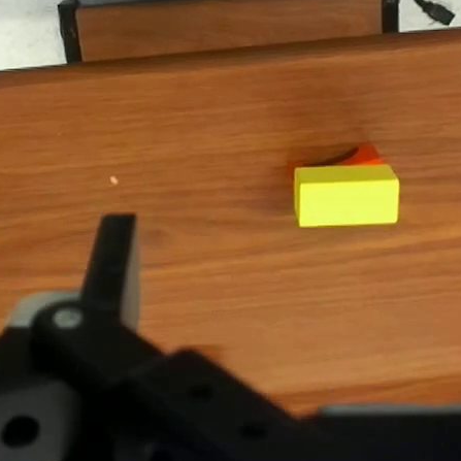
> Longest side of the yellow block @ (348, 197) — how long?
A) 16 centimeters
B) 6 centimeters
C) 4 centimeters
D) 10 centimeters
B
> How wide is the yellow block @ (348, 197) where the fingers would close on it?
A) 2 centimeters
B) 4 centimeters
B
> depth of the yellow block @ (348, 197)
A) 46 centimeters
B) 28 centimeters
A
